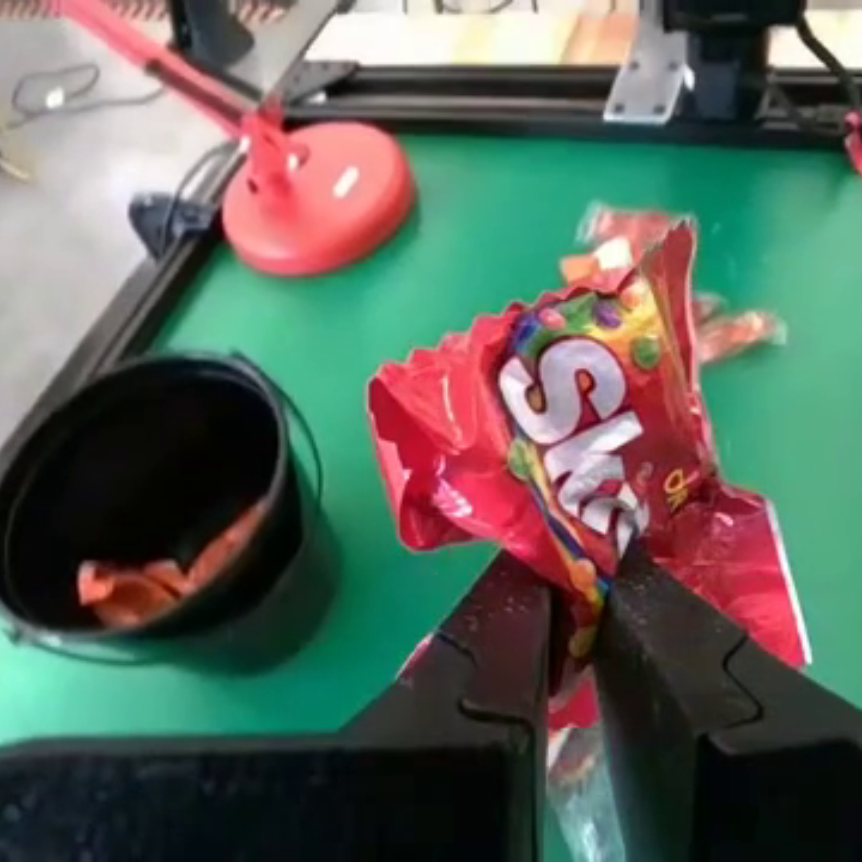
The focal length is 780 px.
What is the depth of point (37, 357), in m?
1.88
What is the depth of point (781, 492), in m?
0.40
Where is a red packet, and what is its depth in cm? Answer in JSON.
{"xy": [542, 422], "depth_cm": 9.5}
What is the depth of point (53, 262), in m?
2.08
